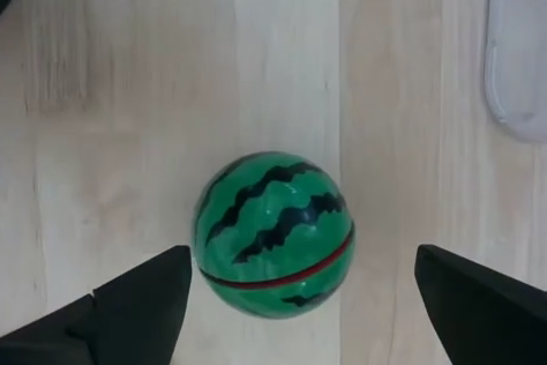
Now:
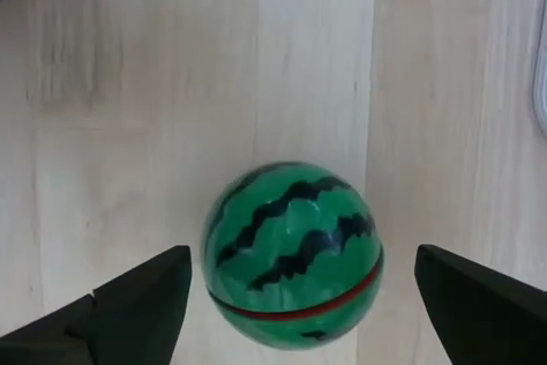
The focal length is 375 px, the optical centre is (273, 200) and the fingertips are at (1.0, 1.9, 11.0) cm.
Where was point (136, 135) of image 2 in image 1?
[127, 138]
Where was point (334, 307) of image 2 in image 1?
[311, 274]
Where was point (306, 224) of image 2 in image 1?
[282, 202]
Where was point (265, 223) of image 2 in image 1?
[247, 203]
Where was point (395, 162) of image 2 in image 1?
[365, 152]
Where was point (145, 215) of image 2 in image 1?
[139, 211]
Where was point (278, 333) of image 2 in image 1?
[263, 301]
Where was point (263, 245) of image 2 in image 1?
[245, 222]
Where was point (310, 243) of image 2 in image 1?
[286, 218]
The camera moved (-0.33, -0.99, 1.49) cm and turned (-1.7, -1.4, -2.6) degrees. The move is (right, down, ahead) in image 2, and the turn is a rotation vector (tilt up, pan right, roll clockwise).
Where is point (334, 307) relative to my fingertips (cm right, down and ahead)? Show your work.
Match in image 1: (311, 274)
Lens distortion: small
Without the rotation = (311, 274) rotated by (1.7, 1.4, 2.6) degrees = (317, 265)
Disparity in y = 265 - 307 = -42 px
Pixels from centre = 265 - 200 = 65 px
Depth = (focal length * move down - pixels from centre * move ahead) / disparity = (375 * (-0.99) - 65 * 1.49) / (-42) = (-371.25 - 96.85) / (-42) = -468.1 / (-42) = 11.1 cm
Right of the camera = (x - centre x) * depth / focal length = (334 - 273) * 11.1 / 375 = 1.8 cm
Down from the camera = (y - centre y) * depth / focal length = (307 - 200) * 11.1 / 375 = 3.2 cm
Offset = (right, down, depth) - fingertips = (1.8, 3.2, 11.1) - (1.0, 1.9, 11.0) = (0.8, 1.3, 0.1) cm
Between the fingers? maybe
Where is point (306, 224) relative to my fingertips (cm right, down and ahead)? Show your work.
Match in image 1: (282, 202)
Lens distortion: small
Without the rotation = (282, 202) rotated by (1.7, 1.4, 2.6) degrees = (291, 191)
Disparity in y = 191 - 224 = -33 px
Pixels from centre = 191 - 200 = -9 px
Depth = (focal length * move down - pixels from centre * move ahead) / disparity = (375 * (-0.99) - (-9) * 1.49) / (-33) = (-371.25 - (-13.41)) / (-33) = -357.84 / (-33) = 10.8 cm
Right of the camera = (x - centre x) * depth / focal length = (306 - 273) * 10.8 / 375 = 1.0 cm
Down from the camera = (y - centre y) * depth / focal length = (224 - 200) * 10.8 / 375 = 0.7 cm
Offset = (right, down, depth) - fingertips = (1.0, 0.7, 10.8) - (1.0, 1.9, 11.0) = (0.0, -1.2, -0.2) cm
Between the fingers? maybe
